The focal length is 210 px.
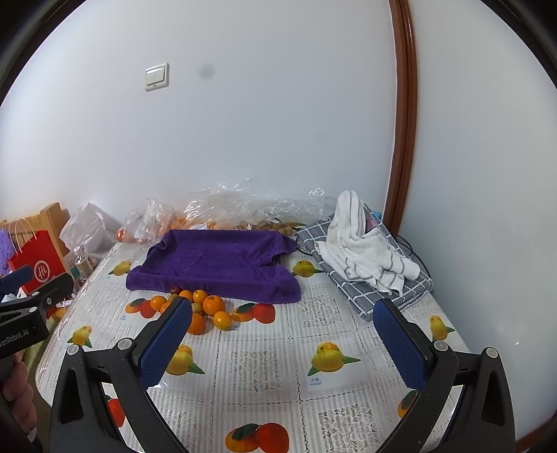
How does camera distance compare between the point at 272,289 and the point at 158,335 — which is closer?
the point at 158,335

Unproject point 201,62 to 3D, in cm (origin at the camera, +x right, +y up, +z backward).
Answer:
(-24.3, 52.6, -45.4)

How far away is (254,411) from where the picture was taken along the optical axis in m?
0.222

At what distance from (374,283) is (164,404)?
1.429 feet

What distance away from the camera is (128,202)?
650 mm

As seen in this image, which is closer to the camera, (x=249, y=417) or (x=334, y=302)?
(x=249, y=417)

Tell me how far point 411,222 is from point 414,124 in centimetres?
32.9

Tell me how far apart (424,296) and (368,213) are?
25.7 cm

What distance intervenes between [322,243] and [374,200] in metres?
0.342

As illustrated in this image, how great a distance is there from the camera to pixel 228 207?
626mm

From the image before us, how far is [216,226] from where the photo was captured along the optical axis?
59.9 cm

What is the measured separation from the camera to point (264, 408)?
22.6 cm

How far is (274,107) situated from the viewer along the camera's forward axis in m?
0.547

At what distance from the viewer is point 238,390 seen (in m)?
0.250

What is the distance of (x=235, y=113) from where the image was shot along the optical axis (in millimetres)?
547

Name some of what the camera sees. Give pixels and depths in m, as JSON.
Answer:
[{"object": "wall", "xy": [205, 72], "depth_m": 0.472}]

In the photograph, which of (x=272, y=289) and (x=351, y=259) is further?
(x=351, y=259)

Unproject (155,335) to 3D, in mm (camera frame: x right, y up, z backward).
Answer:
(-52, -41, -71)
